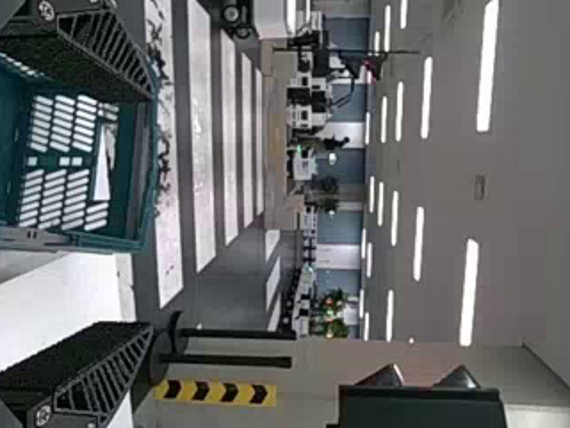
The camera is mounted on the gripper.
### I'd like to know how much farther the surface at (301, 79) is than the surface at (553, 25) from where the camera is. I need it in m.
6.08 m

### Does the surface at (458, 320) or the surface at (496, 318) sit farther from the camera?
the surface at (458, 320)

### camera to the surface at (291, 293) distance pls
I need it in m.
10.68 m

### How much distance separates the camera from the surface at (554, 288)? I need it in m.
2.62 m

